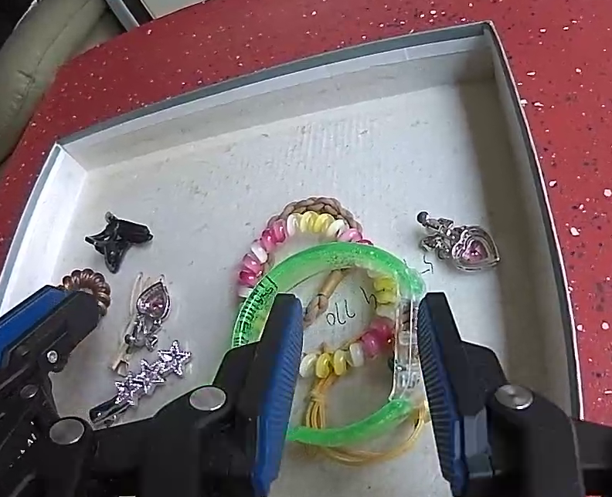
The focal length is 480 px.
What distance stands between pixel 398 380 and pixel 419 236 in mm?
67

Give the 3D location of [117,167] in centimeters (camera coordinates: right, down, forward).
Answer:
(-13.1, -5.3, 30.7)

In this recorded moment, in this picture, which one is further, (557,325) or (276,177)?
(276,177)

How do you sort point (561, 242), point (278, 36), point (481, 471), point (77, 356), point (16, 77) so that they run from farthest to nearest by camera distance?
1. point (16, 77)
2. point (278, 36)
3. point (77, 356)
4. point (561, 242)
5. point (481, 471)

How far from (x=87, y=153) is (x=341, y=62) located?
0.628ft

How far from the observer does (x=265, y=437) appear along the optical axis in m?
0.08

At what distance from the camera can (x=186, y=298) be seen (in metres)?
0.23

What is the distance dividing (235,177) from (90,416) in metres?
0.15

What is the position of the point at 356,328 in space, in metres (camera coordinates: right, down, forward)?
(0.019, 0.031, 0.183)

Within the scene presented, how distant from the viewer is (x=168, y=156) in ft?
0.94

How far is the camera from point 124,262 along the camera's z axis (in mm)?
256

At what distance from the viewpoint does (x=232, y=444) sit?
0.262ft

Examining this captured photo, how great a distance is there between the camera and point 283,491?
0.544ft

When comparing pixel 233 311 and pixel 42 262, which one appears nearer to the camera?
pixel 233 311

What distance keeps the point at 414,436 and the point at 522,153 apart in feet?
0.37

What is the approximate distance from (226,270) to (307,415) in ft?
0.27

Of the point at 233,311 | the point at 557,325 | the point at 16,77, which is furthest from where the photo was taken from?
the point at 16,77

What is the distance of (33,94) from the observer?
0.77m

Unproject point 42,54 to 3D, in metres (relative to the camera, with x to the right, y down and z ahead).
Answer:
(-0.527, -0.357, 0.773)

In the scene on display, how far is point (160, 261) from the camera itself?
0.24 m

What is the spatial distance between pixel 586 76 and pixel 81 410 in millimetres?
312

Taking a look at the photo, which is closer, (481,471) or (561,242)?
(481,471)

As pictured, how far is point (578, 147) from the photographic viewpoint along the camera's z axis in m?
0.18
